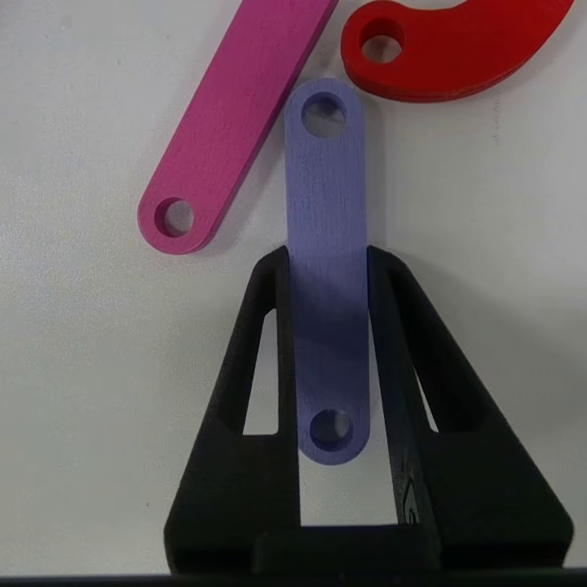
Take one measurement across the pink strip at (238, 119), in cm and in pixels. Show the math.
Real span ≈ 1.9 cm
Endpoints: (193, 96), (266, 134)
Span in the image = √((266 - 193)² + (134 - 96)²) = 82 px
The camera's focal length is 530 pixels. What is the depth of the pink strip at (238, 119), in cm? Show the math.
Distance from the camera = focal length · real span / span in the image = 530 · 1.9 / 82 = 12.3 cm
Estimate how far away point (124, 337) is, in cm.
13.1
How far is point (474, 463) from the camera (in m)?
0.073
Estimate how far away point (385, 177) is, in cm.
12.7
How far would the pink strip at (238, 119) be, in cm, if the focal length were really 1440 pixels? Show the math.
Distance from the camera = focal length · real span / span in the image = 1440 · 1.9 / 82 = 33.4 cm
